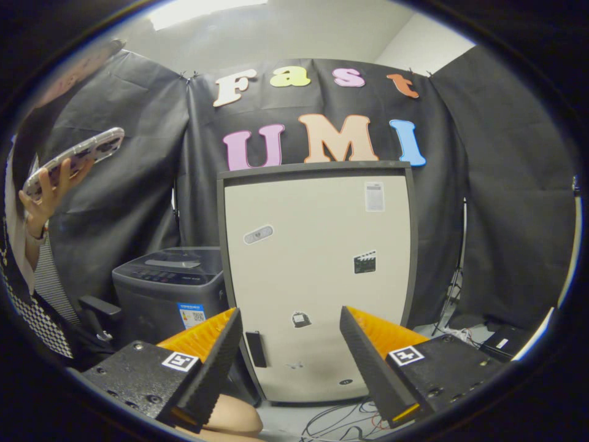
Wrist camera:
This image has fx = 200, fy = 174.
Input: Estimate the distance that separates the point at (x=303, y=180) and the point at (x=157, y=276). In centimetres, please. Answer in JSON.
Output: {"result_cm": 41.7}
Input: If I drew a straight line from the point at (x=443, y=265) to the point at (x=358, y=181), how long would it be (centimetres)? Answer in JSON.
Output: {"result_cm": 87.9}
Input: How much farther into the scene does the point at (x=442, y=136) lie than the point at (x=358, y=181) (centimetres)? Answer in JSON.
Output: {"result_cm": 48.0}
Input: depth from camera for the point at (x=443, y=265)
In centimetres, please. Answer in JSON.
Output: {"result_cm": 78.1}
